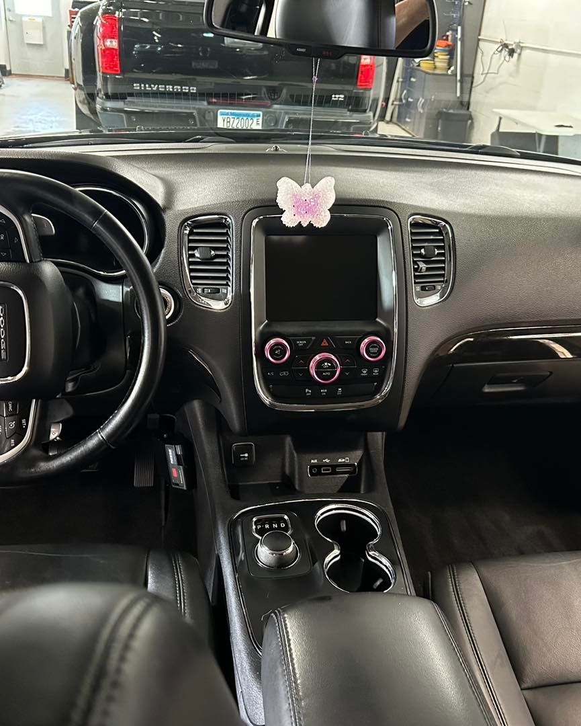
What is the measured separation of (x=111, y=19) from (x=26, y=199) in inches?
41.8

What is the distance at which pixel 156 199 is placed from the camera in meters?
1.40

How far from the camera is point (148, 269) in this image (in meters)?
1.11

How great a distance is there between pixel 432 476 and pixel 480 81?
425cm

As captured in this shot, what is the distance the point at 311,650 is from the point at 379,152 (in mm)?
1339

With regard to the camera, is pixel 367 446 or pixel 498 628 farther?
pixel 367 446

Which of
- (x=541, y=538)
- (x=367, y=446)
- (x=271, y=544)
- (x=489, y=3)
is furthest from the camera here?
(x=489, y=3)

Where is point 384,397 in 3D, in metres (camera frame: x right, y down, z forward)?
(0.21, 0.08, 1.50)

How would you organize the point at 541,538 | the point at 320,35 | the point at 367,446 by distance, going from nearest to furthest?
the point at 320,35
the point at 367,446
the point at 541,538

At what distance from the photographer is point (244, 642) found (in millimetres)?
1256

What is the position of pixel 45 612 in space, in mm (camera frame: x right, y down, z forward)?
(-150, 153, 420)

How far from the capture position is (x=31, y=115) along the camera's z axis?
209 cm

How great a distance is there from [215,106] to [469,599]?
143 cm

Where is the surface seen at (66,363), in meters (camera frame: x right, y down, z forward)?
(-0.38, 0.00, 1.16)

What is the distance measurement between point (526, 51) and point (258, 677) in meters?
5.58

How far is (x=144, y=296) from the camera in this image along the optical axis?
1105mm

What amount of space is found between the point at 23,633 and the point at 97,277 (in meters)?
1.05

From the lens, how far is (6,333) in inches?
42.1

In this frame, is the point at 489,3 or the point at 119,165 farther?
the point at 489,3

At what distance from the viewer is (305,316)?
1432 mm

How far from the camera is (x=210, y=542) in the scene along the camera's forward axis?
157cm

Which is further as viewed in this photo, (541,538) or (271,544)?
(541,538)

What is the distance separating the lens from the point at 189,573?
118 centimetres
